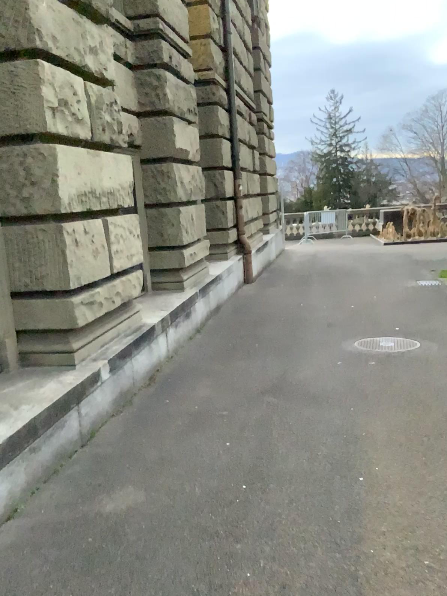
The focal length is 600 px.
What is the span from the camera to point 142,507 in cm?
299

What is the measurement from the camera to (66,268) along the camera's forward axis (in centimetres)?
413

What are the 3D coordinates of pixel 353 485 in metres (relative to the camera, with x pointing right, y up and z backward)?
(0.70, -1.00, -3.19)

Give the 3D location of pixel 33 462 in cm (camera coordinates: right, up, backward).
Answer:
(-104, -90, -321)

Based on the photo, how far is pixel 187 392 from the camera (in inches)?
191

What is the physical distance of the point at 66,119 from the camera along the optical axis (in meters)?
4.20

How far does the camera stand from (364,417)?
166 inches

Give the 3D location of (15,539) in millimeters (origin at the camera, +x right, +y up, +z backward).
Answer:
(-961, -1116, -2725)

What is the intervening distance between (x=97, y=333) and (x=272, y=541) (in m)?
2.57

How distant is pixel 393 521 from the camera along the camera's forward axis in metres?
2.80

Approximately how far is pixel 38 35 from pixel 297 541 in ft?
11.2

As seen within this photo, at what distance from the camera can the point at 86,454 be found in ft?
12.0

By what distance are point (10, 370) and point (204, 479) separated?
1.65 meters

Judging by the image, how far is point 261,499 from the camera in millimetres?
3066

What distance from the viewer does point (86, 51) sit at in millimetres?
4537

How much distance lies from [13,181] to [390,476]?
300 centimetres

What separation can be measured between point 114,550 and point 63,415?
3.96 ft
